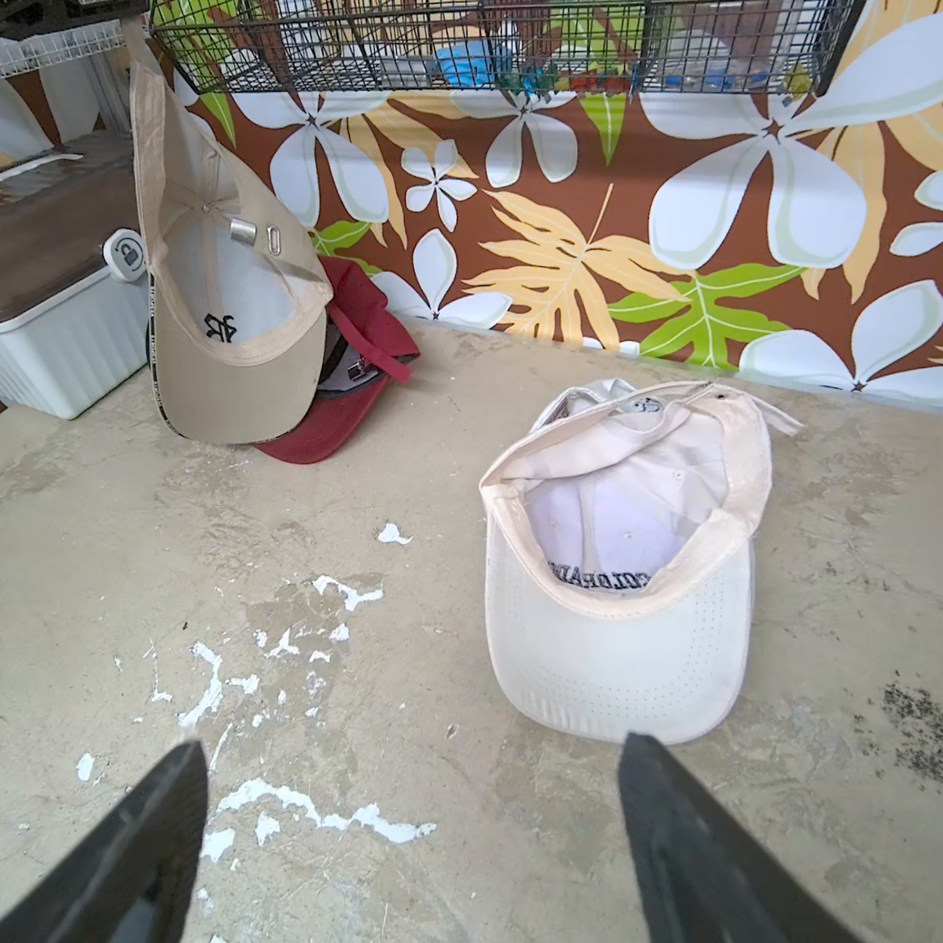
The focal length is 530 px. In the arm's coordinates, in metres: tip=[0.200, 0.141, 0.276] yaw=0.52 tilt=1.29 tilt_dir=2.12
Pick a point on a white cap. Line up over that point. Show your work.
White cap: at (622, 589)
Spot straight below the gripper: below the picture
Gap right in the picture: about 0.134 m
Gap up in the picture: about 0.201 m
Picture right, in the arm's axes = (cos(yaw), sin(yaw)) = (cos(0.52), sin(0.52)) = (0.868, 0.497)
Picture up, in the arm's axes = (-sin(yaw), cos(yaw)) = (-0.497, 0.868)
Move = gap right * picture right + gap up * picture up = 0.134 * (0.868, 0.497) + 0.201 * (-0.497, 0.868) = (0.016, 0.241) m
Target = tip + move = (0.200, 0.141) + (0.016, 0.241) = (0.216, 0.382) m
Distance to move = sqrt(0.016^2 + 0.241^2) = 0.242 m
Lined up before moving (within 0.02 m)? 0.242 >= 0.02, so no
